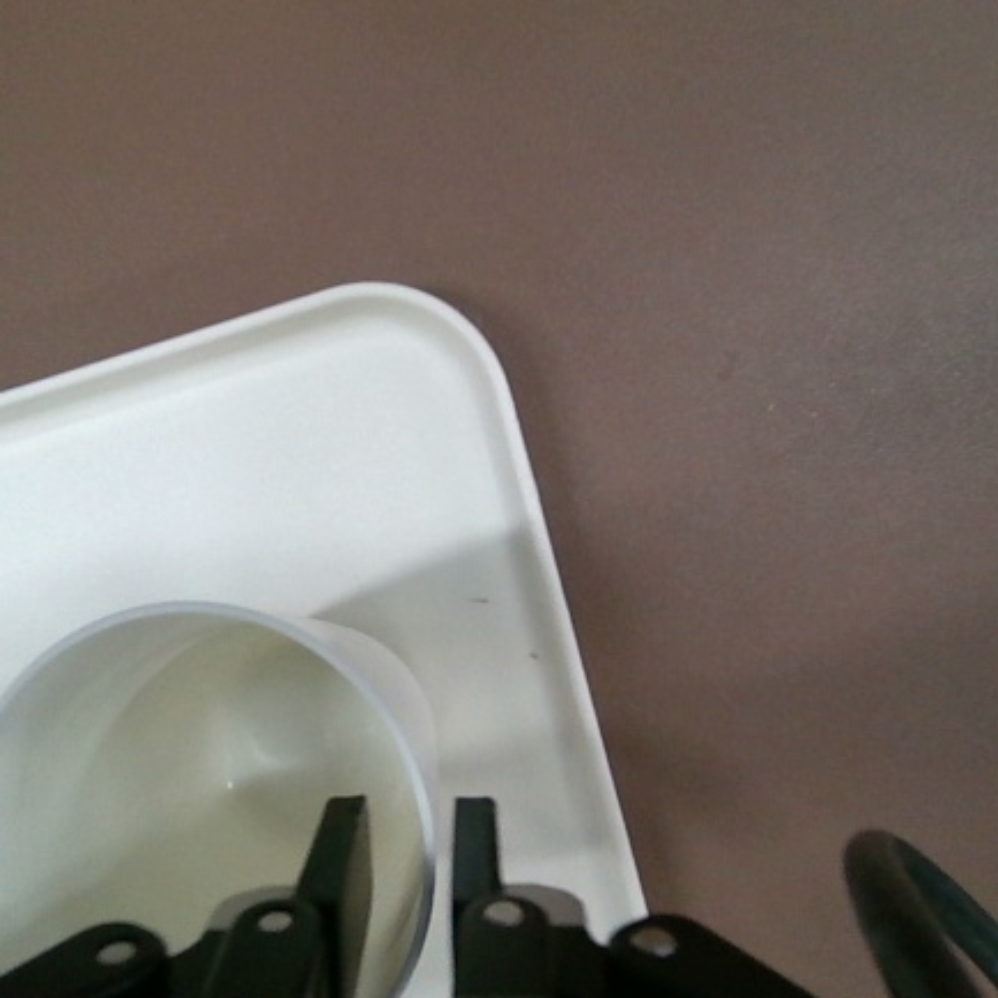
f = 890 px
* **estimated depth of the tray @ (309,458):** 21 cm
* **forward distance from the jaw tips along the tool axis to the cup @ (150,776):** 2 cm
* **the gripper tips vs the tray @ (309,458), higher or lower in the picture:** Lower
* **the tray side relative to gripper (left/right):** Left
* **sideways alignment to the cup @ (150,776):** Left: 5 cm
